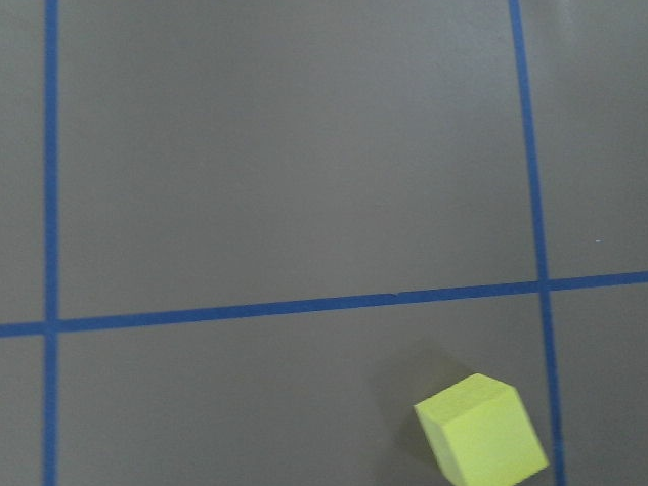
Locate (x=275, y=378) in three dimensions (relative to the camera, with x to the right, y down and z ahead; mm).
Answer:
(-39, 108, 380)

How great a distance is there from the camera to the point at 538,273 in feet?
1.339

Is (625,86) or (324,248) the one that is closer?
(324,248)

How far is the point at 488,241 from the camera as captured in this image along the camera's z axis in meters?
0.408

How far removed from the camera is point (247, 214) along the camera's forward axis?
39.3cm

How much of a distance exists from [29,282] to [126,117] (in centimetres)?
15.3

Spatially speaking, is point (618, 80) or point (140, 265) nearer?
point (140, 265)

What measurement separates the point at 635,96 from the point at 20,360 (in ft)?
1.870

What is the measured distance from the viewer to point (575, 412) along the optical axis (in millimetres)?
398

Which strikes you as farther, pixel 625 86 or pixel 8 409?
pixel 625 86

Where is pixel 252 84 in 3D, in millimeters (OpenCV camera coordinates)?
(-61, -135, 405)

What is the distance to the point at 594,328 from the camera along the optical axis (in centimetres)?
40.7

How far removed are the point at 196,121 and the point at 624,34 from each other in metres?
0.400

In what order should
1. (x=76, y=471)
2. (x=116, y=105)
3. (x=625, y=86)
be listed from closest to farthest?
(x=76, y=471)
(x=116, y=105)
(x=625, y=86)

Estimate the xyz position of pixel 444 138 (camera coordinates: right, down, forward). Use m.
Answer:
(0.105, -0.091, 0.414)

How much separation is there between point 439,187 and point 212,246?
0.198m

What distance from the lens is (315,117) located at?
0.407 metres

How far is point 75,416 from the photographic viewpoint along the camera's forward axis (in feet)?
1.196

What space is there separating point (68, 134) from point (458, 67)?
13.23 inches

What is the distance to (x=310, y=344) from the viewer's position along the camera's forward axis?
386 millimetres

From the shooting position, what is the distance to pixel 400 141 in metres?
0.411

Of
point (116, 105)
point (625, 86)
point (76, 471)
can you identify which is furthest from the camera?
point (625, 86)

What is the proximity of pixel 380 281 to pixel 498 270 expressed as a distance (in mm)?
103
